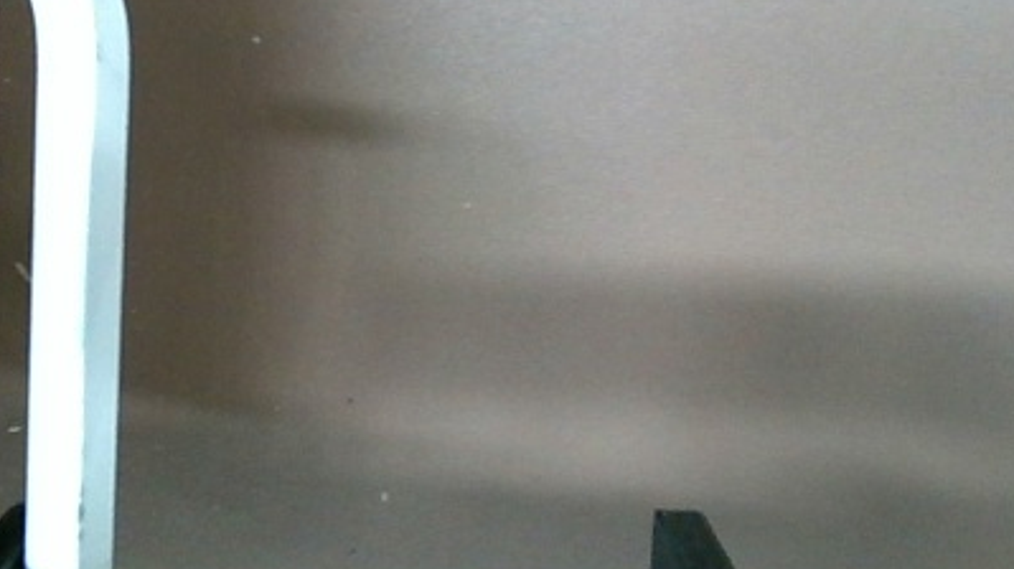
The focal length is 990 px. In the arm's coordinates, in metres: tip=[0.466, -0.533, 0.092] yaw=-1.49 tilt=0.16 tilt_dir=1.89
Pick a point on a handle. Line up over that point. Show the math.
Handle: at (82, 36)
Spot straight below the gripper: (449, 343)
Error right in the picture ≈ -0.022 m
Error up in the picture ≈ 0.082 m
Picture right, in the arm's axes = (cos(yaw), sin(yaw)) = (cos(-1.49), sin(-1.49)) = (0.081, -0.997)
Picture up, in the arm's axes = (-sin(yaw), cos(yaw)) = (0.997, 0.081)
Move = error right · picture right + error up · picture up = -0.022 · (0.081, -0.997) + 0.082 · (0.997, 0.081) = (0.080, 0.029) m
New position = tip + move = (0.466, -0.533) + (0.080, 0.029) = (0.546, -0.504) m
Length of the move = √(0.080² + 0.029²) = 0.085 m
Already lined up (within 0.02 m)? 0.085 ≥ 0.02, so no
